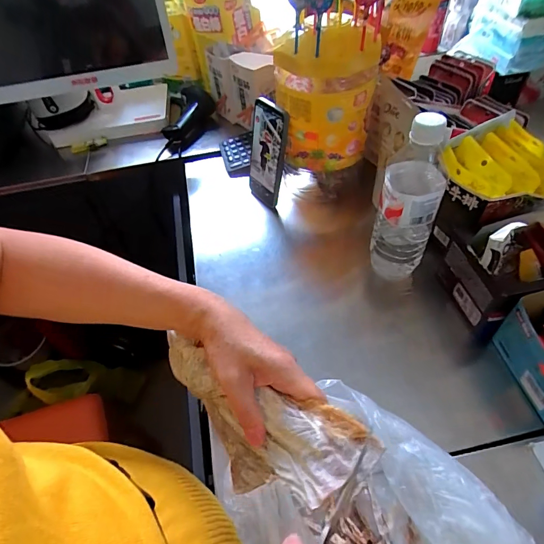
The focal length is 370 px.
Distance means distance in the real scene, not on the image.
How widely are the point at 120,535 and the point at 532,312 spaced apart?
1.448 feet

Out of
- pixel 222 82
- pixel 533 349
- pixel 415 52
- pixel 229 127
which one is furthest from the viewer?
pixel 229 127

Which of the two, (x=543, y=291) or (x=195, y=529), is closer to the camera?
(x=195, y=529)

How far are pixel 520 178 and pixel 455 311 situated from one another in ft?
0.629

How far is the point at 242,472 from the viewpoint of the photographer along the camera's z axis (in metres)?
0.314

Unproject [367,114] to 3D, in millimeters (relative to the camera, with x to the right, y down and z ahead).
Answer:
(136, -226, 524)

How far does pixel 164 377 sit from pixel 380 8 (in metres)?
1.183

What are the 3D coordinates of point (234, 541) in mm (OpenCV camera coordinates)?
(-30, 213, 304)

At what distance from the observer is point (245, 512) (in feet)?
1.133

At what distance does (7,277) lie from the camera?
285mm

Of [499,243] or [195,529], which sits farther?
[499,243]

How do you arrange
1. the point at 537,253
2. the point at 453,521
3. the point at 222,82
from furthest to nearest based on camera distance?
the point at 222,82 → the point at 537,253 → the point at 453,521

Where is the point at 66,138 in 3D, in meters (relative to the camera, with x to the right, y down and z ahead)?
(-0.433, -0.281, 0.756)

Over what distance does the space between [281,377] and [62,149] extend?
74.8 centimetres

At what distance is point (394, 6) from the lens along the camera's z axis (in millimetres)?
615

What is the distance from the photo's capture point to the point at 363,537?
1.095ft

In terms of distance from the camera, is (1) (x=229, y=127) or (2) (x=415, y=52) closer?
(2) (x=415, y=52)

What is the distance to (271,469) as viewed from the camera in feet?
0.975

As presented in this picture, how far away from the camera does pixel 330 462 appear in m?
0.267

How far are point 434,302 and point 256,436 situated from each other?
360mm

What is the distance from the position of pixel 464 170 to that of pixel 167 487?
45.0cm

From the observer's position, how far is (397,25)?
61.1cm

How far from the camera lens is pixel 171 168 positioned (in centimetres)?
72.4
